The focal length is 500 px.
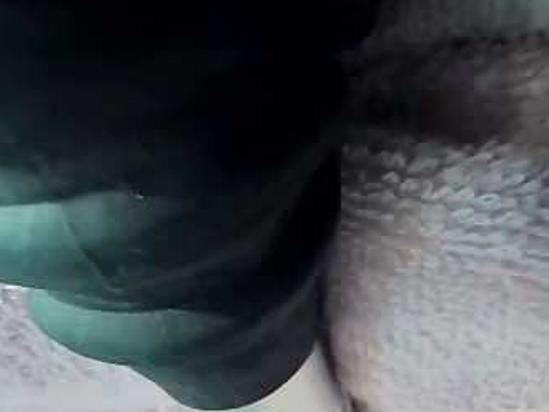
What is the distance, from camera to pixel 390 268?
0.224 feet

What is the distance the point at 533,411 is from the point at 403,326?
0.98 inches

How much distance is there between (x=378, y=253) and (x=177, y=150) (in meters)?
0.029

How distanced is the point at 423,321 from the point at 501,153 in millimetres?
25

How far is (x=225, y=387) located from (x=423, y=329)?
0.094 feet

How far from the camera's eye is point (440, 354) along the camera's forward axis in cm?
7.0

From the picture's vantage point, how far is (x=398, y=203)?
0.065m

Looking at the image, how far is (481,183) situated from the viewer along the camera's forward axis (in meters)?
0.061

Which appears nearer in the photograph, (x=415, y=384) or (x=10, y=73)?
(x=10, y=73)

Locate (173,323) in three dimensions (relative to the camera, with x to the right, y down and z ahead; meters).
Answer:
(-0.012, 0.014, 0.061)

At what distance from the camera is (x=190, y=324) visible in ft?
0.199

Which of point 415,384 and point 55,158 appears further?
point 415,384

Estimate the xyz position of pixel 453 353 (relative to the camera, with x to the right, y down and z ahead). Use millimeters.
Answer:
(26, 21, 68)

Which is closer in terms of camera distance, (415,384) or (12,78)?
(12,78)

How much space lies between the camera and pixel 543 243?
0.059m

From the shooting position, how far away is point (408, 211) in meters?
0.065

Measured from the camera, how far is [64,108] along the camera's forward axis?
50 mm

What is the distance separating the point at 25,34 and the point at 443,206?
1.79 inches

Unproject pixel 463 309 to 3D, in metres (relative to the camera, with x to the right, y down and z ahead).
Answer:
(0.026, 0.014, 0.065)

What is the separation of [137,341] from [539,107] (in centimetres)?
5.7

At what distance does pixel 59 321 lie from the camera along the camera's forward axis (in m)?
0.065
